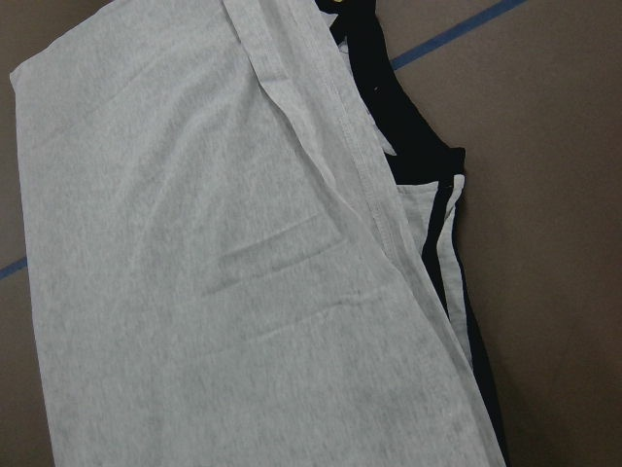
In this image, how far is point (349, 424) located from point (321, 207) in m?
0.14

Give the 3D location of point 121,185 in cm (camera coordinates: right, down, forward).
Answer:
(-17.0, -4.2, 40.1)

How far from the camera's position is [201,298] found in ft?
1.11

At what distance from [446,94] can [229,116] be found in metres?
0.17

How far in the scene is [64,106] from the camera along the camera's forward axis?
1.509 ft

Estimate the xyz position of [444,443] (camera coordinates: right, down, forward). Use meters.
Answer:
(0.075, 0.119, 0.254)

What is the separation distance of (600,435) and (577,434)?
0.01 m

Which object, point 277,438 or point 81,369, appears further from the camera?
point 81,369

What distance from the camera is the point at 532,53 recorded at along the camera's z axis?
30.0 centimetres

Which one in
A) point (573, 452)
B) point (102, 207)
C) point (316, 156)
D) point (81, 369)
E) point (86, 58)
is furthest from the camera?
point (86, 58)

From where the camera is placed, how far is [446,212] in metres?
0.28

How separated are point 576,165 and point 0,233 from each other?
0.50 meters

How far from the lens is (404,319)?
11.06 inches

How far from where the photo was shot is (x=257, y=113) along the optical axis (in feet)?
1.21

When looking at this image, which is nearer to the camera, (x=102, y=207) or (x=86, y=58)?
(x=102, y=207)

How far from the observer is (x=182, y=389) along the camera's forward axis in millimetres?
322

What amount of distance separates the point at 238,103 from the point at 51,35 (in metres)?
0.30

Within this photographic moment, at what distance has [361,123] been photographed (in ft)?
1.08

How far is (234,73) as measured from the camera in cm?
39.1

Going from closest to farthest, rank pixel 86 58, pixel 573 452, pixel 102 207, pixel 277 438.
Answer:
pixel 573 452, pixel 277 438, pixel 102 207, pixel 86 58

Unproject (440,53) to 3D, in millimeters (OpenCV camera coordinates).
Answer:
(93, -128, 324)

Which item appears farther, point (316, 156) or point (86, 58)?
point (86, 58)

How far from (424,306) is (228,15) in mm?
316
